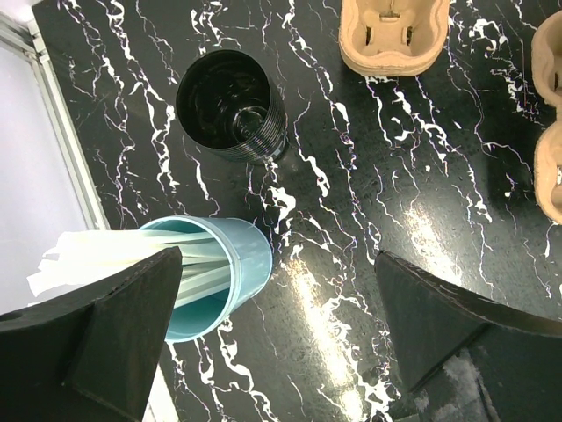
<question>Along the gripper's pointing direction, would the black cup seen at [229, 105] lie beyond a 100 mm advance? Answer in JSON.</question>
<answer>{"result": true}</answer>
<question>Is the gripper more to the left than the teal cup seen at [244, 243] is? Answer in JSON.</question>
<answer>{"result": false}</answer>
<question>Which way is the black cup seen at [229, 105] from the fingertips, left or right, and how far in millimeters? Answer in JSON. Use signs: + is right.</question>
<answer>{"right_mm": -57}</answer>
